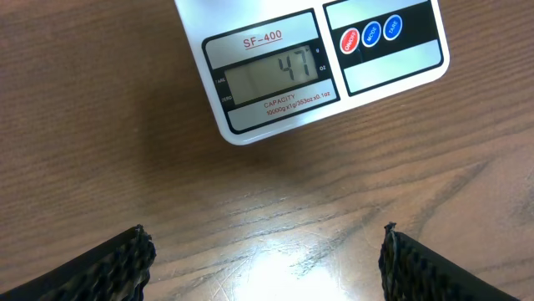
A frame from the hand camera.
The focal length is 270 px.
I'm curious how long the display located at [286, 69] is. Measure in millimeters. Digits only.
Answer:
51
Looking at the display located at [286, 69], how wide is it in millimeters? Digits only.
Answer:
19
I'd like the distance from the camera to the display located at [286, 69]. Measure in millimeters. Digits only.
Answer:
154
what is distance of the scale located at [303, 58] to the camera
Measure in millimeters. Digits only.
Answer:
155
